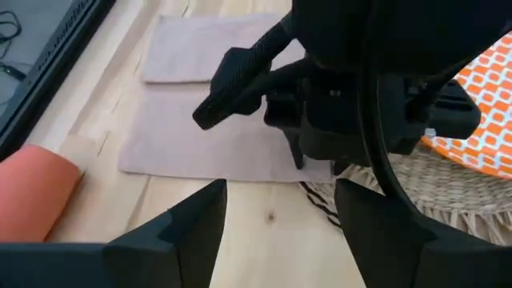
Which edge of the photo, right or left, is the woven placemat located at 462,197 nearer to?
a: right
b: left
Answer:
a
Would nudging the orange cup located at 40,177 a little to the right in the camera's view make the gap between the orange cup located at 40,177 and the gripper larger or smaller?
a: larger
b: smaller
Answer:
b
